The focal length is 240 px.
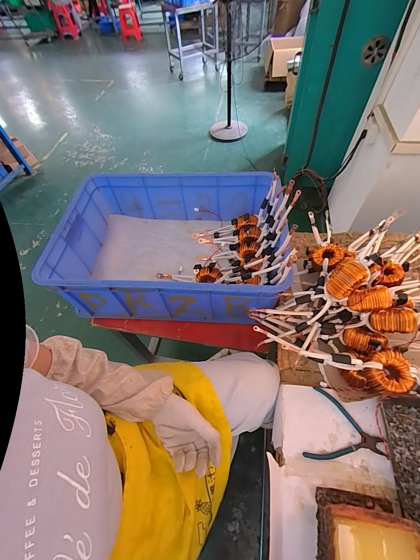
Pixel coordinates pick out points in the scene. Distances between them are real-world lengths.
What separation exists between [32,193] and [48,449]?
8.450ft

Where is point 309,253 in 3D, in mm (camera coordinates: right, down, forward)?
(271, -71, 662)

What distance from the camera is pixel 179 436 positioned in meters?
0.444

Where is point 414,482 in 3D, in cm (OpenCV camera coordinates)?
(35.3, 34.9, 42.0)

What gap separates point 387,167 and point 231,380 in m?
1.086

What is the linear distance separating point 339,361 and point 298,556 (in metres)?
0.309

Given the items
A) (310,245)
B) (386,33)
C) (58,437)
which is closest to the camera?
(58,437)

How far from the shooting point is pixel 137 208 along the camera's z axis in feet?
2.790

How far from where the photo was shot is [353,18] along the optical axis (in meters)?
1.027

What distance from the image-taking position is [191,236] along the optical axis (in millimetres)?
854

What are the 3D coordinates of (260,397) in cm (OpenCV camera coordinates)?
(10.1, 23.5, 48.8)

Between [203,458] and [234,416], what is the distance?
0.296ft

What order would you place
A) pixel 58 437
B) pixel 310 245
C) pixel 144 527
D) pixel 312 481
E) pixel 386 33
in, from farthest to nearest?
pixel 386 33, pixel 310 245, pixel 312 481, pixel 144 527, pixel 58 437

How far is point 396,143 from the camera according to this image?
0.911 meters

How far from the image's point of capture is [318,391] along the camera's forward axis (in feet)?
1.658

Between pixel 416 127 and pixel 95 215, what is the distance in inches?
46.07

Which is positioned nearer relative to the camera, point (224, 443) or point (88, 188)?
point (224, 443)

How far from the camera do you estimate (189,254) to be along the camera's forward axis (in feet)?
2.691

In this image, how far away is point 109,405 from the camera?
1.364 ft

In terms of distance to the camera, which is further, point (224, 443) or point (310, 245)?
point (310, 245)

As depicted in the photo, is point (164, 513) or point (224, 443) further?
point (224, 443)

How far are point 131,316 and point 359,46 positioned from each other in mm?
1543

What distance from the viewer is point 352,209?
1484mm
